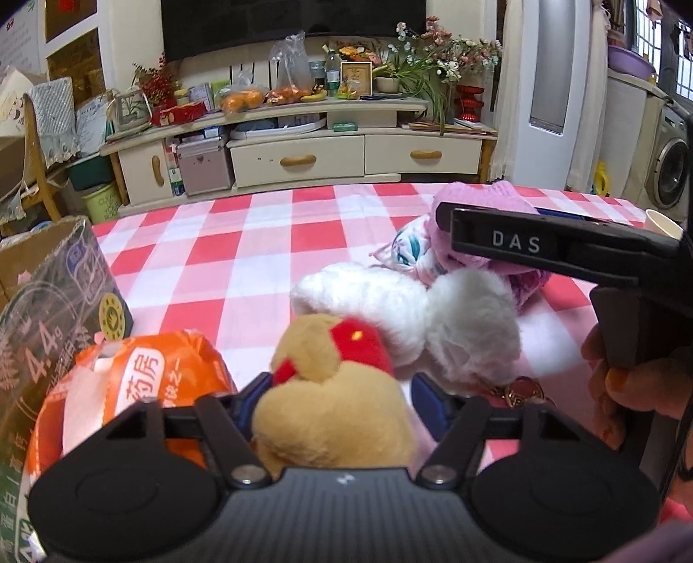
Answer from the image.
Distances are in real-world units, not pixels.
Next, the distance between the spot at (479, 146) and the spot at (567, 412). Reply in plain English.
Looks like 1.384 m.
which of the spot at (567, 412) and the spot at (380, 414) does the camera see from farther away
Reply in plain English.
I think the spot at (567, 412).
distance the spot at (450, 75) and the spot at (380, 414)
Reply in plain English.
Best guess: 1.455 m.
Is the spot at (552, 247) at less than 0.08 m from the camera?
Nope
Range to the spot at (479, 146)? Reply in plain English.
1.221 m from the camera.
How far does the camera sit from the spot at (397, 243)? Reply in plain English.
Close to 0.242 m.
